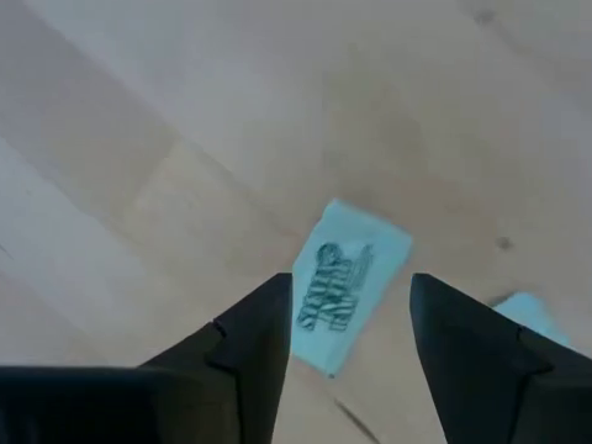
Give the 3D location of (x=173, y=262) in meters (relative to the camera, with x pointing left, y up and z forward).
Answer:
(0.049, -0.016, 0.160)

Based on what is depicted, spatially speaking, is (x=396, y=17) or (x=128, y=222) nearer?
(x=396, y=17)

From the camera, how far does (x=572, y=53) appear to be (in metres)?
0.132

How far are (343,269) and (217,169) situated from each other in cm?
6.1

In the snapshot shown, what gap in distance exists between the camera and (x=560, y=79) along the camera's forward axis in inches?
5.27

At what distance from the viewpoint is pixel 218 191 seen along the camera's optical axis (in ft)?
0.504

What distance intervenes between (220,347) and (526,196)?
0.406 feet

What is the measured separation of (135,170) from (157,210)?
17 millimetres

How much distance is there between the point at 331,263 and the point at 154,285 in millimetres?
72

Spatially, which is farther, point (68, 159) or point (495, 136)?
point (68, 159)

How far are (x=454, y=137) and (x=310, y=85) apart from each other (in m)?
0.055

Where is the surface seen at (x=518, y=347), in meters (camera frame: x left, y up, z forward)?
(-0.037, -0.021, 0.065)

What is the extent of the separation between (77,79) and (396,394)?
0.571ft

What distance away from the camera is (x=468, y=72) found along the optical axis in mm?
137

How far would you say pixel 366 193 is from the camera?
14.7 cm

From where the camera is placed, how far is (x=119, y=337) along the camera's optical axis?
167mm

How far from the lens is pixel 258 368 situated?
0.226ft

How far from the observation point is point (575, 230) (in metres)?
0.139

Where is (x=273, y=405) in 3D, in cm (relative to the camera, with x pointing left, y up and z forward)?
(0.5, -3.9, 8.4)

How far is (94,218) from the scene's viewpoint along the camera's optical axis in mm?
162
